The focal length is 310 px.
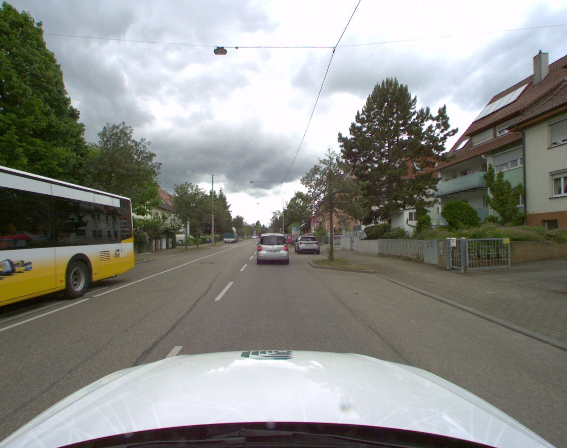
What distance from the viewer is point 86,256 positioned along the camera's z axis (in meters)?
7.82

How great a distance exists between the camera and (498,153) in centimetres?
2470

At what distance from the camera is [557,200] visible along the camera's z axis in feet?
62.2

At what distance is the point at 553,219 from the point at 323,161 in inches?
576

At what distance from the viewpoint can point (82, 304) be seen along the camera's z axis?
7041 mm

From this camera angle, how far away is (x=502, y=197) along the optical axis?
21.1m

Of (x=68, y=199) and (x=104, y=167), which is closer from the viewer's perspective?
(x=68, y=199)

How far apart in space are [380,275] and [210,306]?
7.20 m

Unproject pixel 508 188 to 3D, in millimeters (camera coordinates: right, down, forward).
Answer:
(13939, -2191, 20710)

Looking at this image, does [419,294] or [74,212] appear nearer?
[419,294]

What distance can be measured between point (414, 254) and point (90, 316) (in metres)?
13.8

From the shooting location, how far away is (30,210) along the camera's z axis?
8.77 meters

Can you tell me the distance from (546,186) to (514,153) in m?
4.68

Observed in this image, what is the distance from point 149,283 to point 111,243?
1824mm

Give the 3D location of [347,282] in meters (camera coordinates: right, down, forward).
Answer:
(1.98, 1.86, 10.11)

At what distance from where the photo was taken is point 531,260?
13.5 m

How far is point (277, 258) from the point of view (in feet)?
49.5

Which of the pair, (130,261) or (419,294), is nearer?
(419,294)

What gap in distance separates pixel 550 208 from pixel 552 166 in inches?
94.2

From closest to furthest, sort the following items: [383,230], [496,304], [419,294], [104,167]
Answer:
[496,304] → [419,294] → [104,167] → [383,230]

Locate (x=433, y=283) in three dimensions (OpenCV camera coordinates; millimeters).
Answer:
(4373, 1758, 9570)

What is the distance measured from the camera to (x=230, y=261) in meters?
18.2

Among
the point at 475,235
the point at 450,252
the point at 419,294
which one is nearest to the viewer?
the point at 419,294
